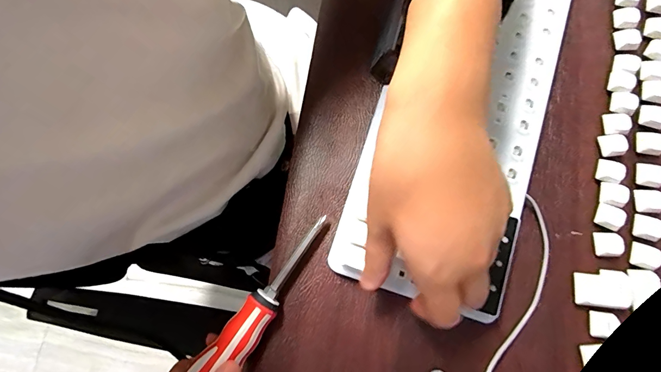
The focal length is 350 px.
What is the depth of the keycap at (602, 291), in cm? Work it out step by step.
Opposite edges: (573, 289), (631, 289)
True span ≈ 4.4 cm
Apparent span = 631 - 573 = 58 px
Distance = focal length * true span / apparent span = 350 * 4.4 / 58 = 26.6 cm
